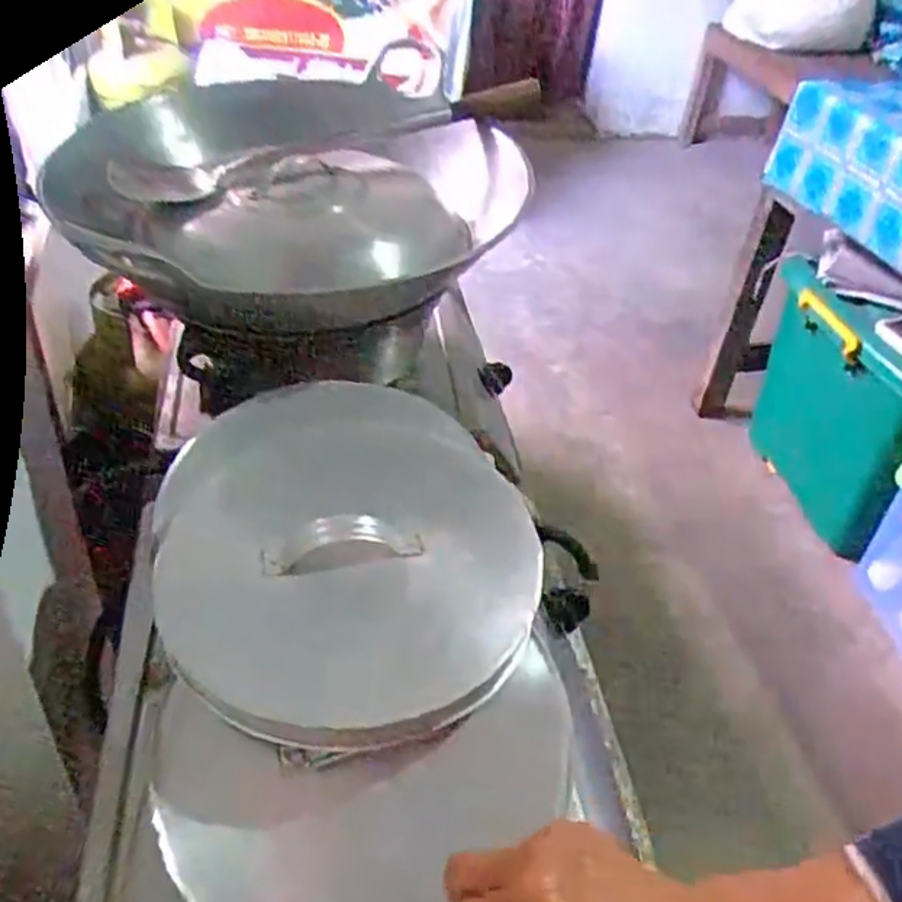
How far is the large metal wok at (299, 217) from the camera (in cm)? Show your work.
Edge pixels: (37, 198), (533, 182)
Real span ≈ 51.2 cm
Span in pixels = sqrt((533 - 37)^2 + (198 - 182)^2) = 496 px
Focal length ≈ 830 px
Distance = focal length * real span / span in pixels = 830 * 51.2 / 496 = 85.7 cm
